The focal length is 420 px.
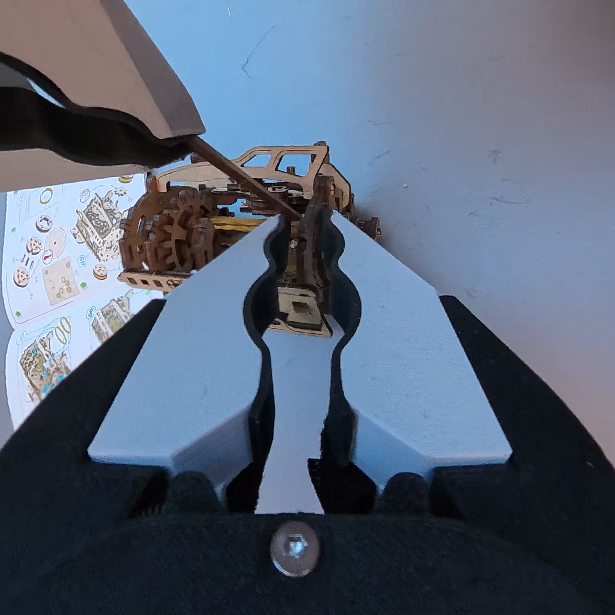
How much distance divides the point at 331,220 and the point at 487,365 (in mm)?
62

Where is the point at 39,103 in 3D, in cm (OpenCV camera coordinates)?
(-6.0, -4.6, 8.8)

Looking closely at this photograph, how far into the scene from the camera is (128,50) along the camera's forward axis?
3.04 inches

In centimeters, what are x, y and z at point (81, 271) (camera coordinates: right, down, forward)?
(-14.9, -2.7, 27.7)

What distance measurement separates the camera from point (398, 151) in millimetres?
199

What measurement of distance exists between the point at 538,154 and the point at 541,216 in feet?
0.089

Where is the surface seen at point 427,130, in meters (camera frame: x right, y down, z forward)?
(0.057, -0.087, 0.193)

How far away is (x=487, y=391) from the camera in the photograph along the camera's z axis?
76mm

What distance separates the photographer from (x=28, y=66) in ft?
0.229

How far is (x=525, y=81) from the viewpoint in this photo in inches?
6.92

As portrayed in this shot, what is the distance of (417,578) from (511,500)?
19mm

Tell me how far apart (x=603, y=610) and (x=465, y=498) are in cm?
1.7

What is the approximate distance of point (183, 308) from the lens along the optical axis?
0.094m

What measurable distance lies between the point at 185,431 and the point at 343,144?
0.588ft

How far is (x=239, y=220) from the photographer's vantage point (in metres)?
0.157

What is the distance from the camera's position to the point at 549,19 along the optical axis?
17.2 cm

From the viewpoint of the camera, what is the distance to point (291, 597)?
51 millimetres
